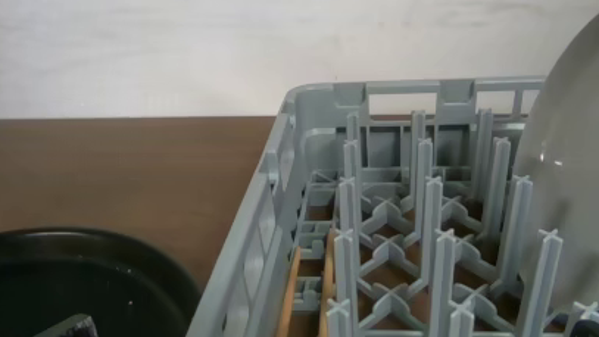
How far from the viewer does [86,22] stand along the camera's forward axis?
0.636 meters

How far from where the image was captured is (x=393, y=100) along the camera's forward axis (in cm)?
46.1

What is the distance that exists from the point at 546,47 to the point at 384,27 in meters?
0.194

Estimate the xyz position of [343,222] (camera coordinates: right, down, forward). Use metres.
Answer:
(0.029, 0.036, 0.312)

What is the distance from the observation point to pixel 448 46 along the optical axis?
0.571 m

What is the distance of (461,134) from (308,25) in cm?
24.8

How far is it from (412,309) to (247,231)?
128 mm

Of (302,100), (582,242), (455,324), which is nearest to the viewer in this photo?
(455,324)

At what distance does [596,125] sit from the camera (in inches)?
11.79

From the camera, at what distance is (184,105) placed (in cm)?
67.0

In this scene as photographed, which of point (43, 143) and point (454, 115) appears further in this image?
point (43, 143)

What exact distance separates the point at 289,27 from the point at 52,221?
0.342m

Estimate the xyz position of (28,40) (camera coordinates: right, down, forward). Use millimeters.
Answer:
(-366, -174, 664)

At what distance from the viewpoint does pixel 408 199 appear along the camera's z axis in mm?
415

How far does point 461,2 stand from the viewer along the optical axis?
1.786 feet

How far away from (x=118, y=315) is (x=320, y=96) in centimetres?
24.6

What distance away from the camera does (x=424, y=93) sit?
17.35 inches

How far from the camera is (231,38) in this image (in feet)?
2.010

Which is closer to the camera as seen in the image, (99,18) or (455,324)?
(455,324)

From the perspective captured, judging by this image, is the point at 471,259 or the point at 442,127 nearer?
the point at 471,259

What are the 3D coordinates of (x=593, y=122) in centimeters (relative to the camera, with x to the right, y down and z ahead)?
(19.3, -3.0, 30.2)

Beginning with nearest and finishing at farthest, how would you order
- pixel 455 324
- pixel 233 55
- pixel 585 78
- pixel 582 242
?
pixel 455 324 < pixel 582 242 < pixel 585 78 < pixel 233 55

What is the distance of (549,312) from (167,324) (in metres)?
0.247
